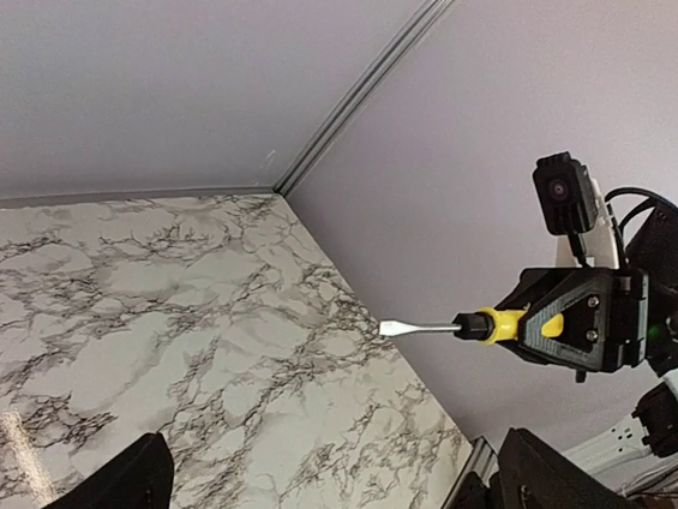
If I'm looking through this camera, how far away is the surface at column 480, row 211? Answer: 73.4 centimetres.
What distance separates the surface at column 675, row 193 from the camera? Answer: 52.7 centimetres.
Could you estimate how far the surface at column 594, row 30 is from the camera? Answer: 55.8 centimetres.
